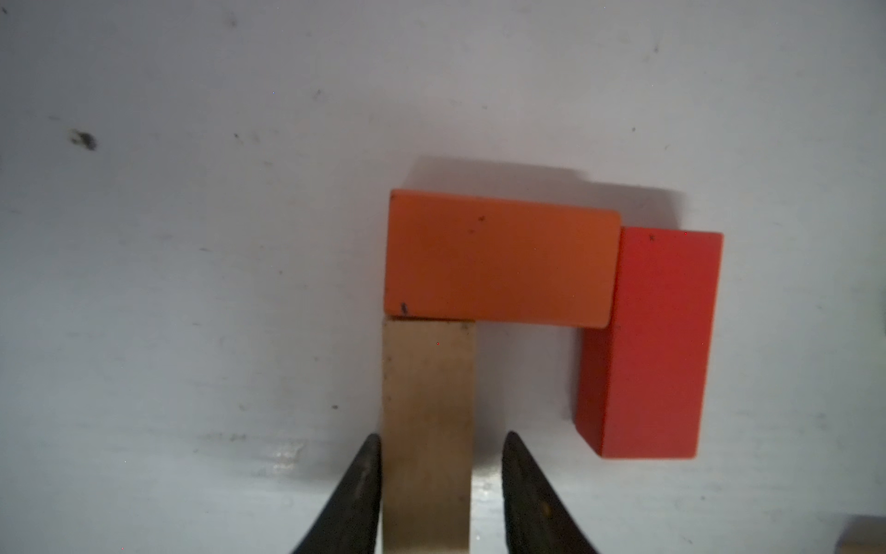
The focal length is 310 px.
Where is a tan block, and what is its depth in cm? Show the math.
Location: (427, 407)
Opposite edges: (379, 435), (473, 437)
Apparent size = sqrt((473 - 379)^2 + (437 - 435)^2) = 94 px
Actual size ≈ 2.5 cm
Distance from the camera = focal length * actual size / apparent size = 310 * 2.5 / 94 = 8.2 cm
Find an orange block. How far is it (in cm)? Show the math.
Location: (499, 259)
Opposite edges: (386, 253), (615, 268)
Apparent size = sqrt((615 - 386)^2 + (268 - 253)^2) = 229 px
Actual size ≈ 5.9 cm
Distance from the camera = focal length * actual size / apparent size = 310 * 5.9 / 229 = 8.0 cm
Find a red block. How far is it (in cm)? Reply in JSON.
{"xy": [648, 345], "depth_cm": 8.3}
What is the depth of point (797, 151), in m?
0.094
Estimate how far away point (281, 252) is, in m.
0.088
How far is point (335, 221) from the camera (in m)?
0.089
